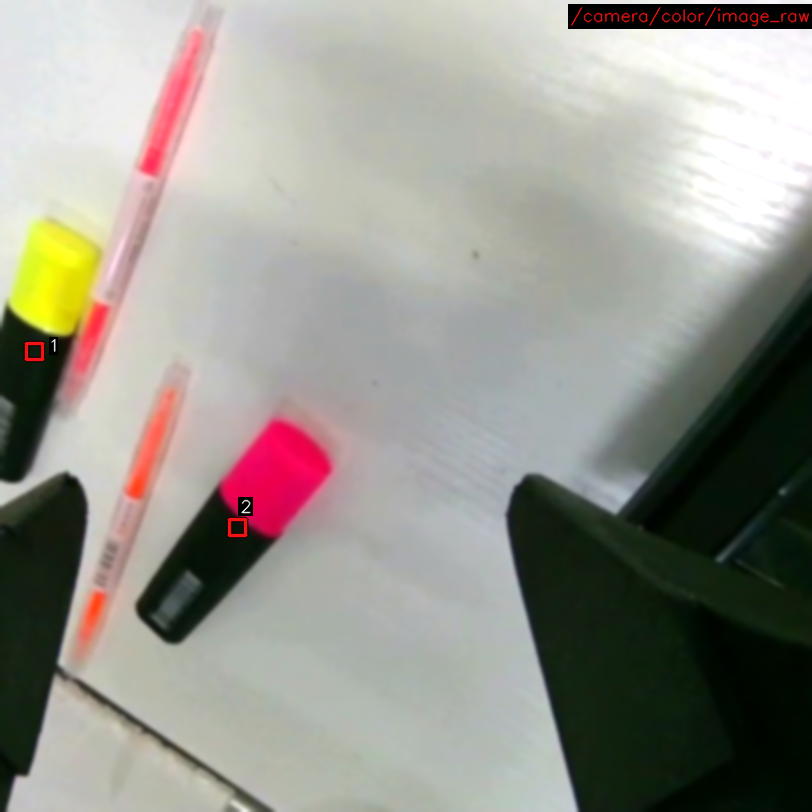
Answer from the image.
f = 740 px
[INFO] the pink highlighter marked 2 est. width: 0.027 m
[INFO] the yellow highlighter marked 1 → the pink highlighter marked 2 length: 0.096 m
